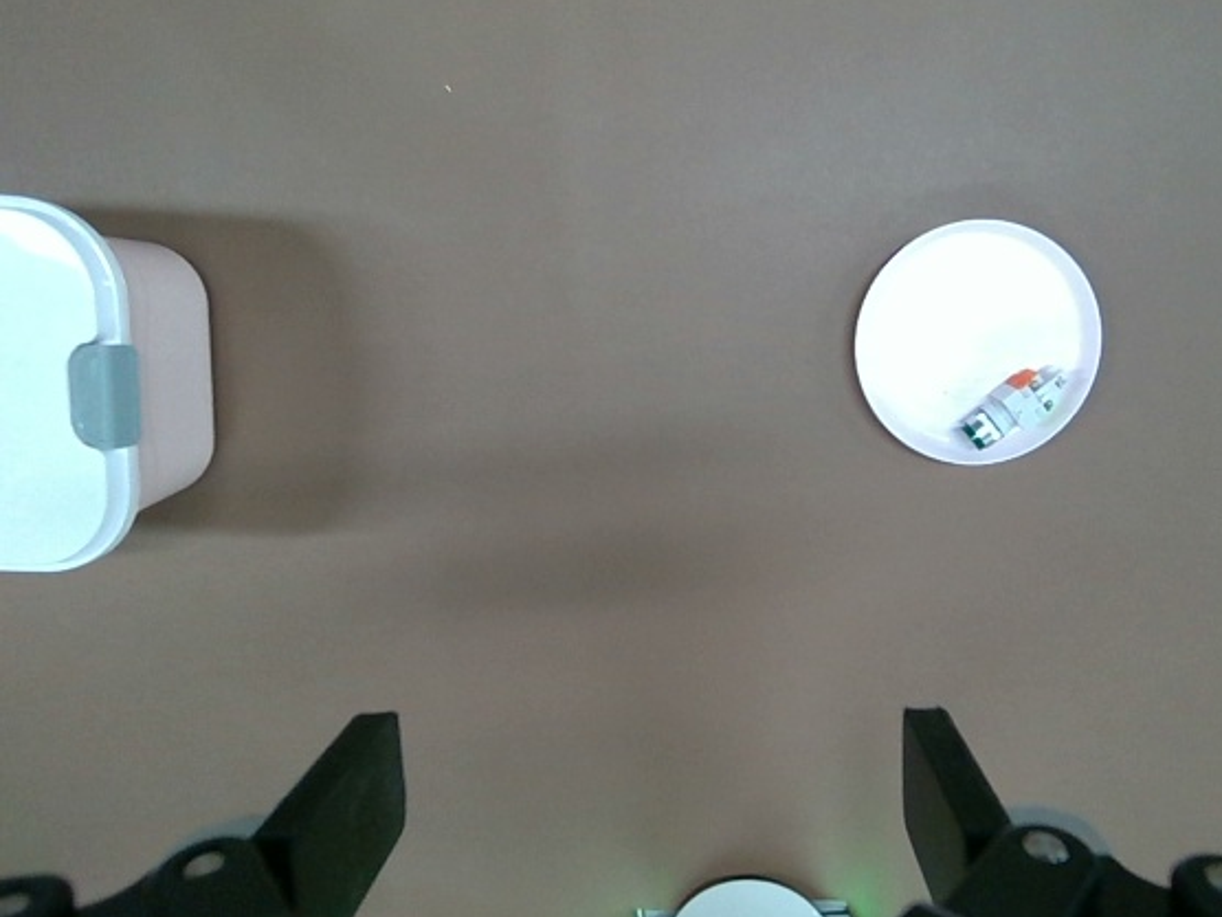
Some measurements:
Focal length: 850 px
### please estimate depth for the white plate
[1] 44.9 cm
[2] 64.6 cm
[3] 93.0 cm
[2]

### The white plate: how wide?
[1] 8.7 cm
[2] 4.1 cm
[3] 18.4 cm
[3]

